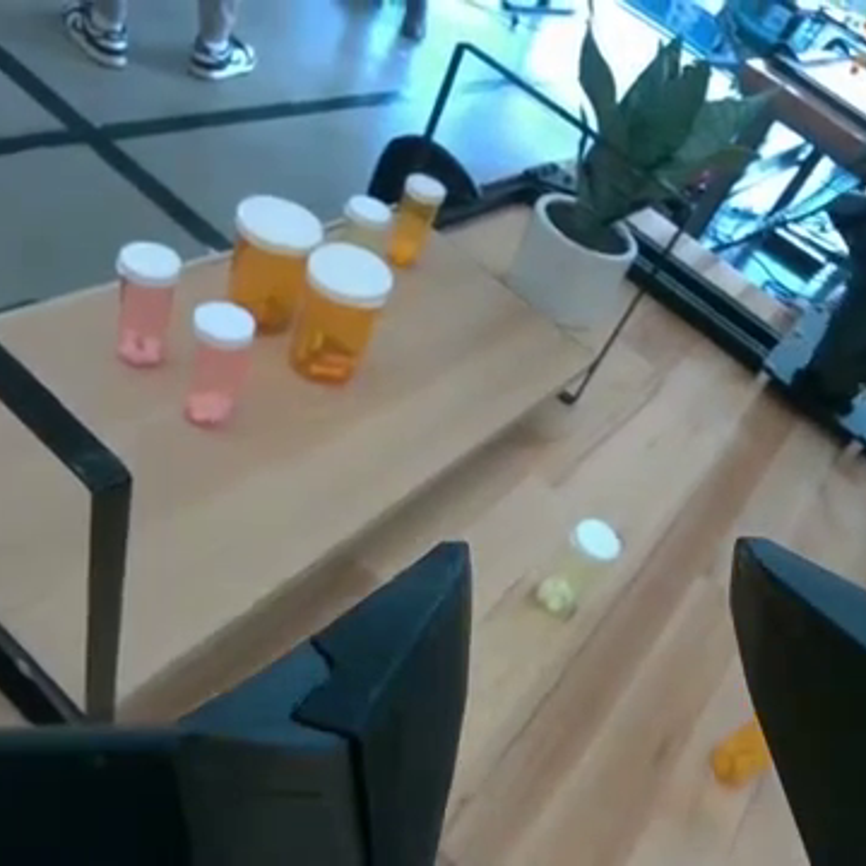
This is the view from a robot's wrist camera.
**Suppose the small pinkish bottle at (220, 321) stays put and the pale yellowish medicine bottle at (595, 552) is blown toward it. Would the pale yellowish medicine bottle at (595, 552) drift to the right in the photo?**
no

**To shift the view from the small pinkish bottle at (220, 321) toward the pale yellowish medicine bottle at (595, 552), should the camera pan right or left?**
right

